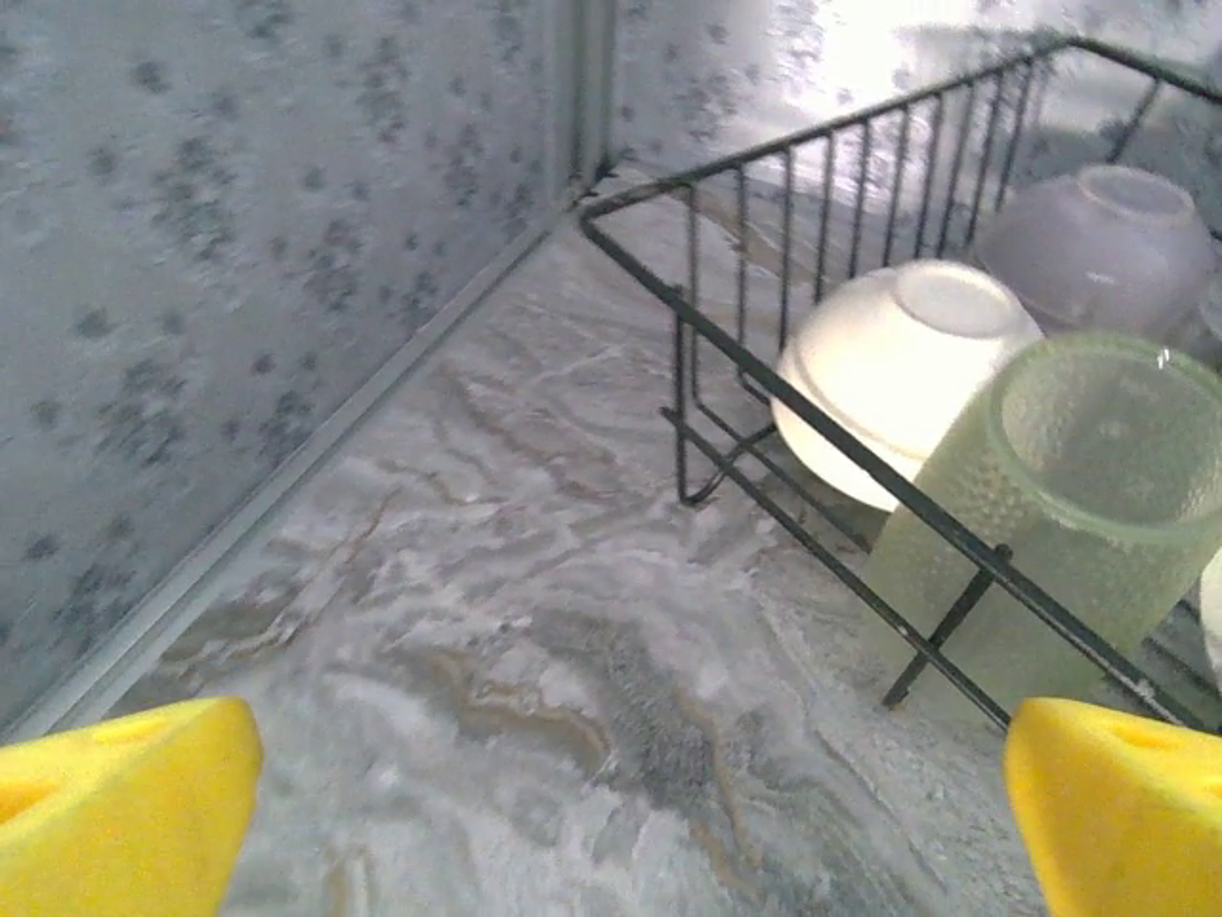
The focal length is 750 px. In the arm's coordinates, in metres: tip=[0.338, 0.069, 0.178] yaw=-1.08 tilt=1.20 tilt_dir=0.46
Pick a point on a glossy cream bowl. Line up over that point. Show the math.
Glossy cream bowl: at (909, 371)
Where the gripper would land: below the image
Gap right in the image ≈ 0.107 m
Gap up in the image ≈ 0.170 m
Image right, in the arm's axes = (cos(yaw), sin(yaw)) = (cos(-1.08), sin(-1.08)) = (0.471, -0.882)
Image up, in the arm's axes = (-sin(yaw), cos(yaw)) = (0.882, 0.471)
Move = gap right × image right + gap up × image up = 0.107 × (0.471, -0.882) + 0.170 × (0.882, 0.471) = (0.200, -0.014) m
New position = tip + move = (0.338, 0.069) + (0.200, -0.014) = (0.538, 0.055) m
Distance to move = √(0.200² + (-0.014)²) = 0.200 m
Lined up before moving (within 0.02 m)? 0.200 ≥ 0.02, so no
